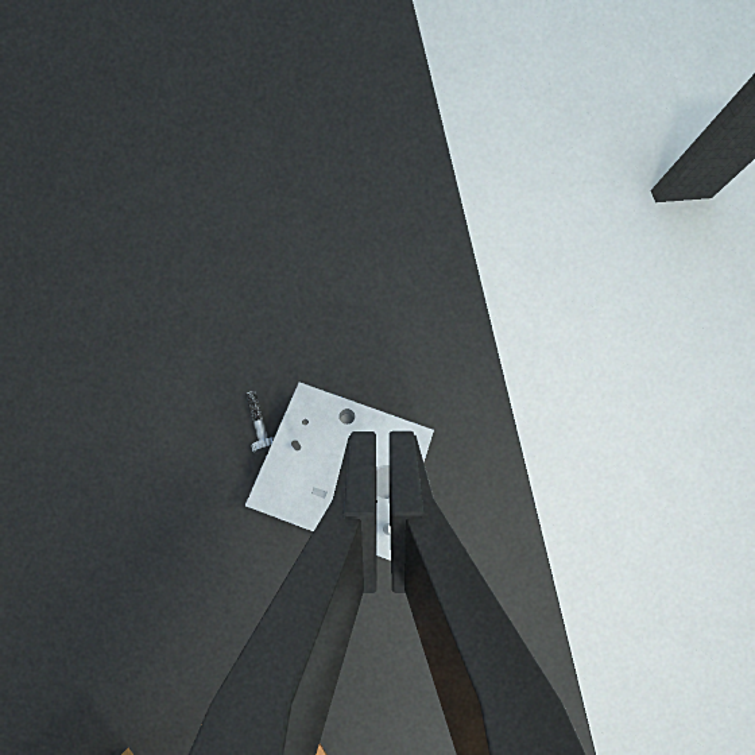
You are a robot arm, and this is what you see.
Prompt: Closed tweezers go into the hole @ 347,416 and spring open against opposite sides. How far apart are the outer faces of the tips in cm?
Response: 1.4

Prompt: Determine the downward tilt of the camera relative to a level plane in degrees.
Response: 71

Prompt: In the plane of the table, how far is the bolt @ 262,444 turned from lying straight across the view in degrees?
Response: 71

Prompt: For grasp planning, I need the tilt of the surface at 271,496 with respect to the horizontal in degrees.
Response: 0

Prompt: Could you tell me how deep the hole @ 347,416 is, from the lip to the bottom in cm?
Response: 1.8

